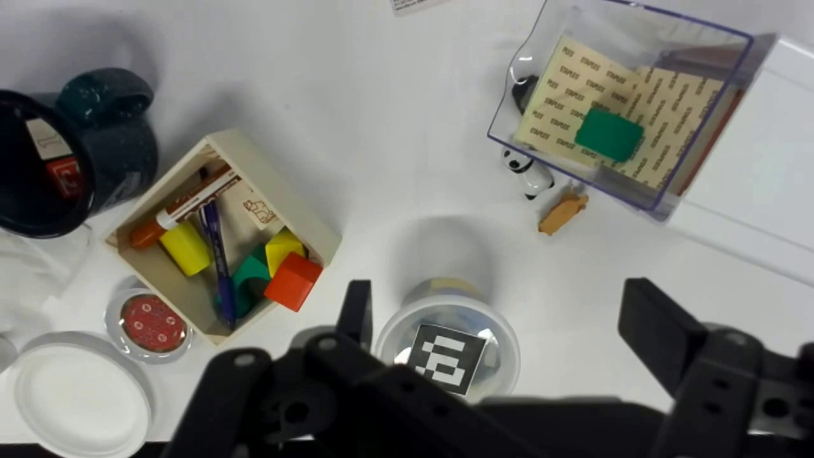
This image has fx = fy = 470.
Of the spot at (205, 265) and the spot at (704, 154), the spot at (704, 154) is higher.
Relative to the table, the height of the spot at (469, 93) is 0.0 cm.
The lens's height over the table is 40.0 cm.
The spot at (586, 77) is 3.2 cm above the table.
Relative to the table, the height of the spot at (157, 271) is 5.1 cm.
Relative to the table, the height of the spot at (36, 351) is 1.8 cm.
